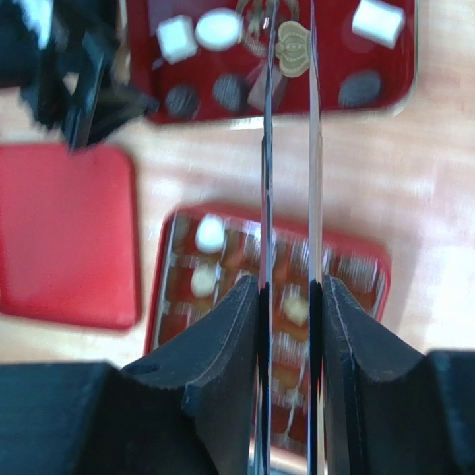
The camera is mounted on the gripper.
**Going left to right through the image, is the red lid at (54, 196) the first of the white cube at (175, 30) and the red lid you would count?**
Yes

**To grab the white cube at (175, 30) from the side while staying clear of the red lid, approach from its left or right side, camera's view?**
Right

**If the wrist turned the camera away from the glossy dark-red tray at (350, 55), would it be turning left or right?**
Left

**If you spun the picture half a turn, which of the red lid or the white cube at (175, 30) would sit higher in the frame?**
The red lid

